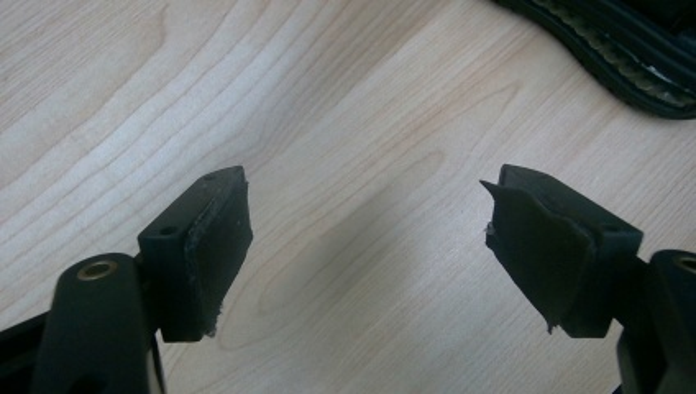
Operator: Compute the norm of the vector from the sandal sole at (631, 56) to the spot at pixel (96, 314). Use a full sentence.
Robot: The spot at pixel (96, 314) lies at a distance from the sandal sole at (631, 56) of about 203 mm.
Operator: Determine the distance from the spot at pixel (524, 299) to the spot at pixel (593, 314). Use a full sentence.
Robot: A string stretched from the spot at pixel (524, 299) to the spot at pixel (593, 314) would measure 89 mm.
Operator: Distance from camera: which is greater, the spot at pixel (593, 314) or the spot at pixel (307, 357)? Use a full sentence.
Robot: For the spot at pixel (593, 314) versus the spot at pixel (307, 357), the deeper object is the spot at pixel (307, 357).
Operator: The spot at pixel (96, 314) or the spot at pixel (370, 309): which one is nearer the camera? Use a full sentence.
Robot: In this photo, of the spot at pixel (96, 314) and the spot at pixel (370, 309), the one closer to the camera is the spot at pixel (96, 314).
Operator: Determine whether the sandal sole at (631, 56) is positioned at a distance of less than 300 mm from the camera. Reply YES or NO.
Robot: YES
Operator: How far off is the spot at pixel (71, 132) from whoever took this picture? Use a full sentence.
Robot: In camera coordinates, the spot at pixel (71, 132) has a depth of 152 mm.
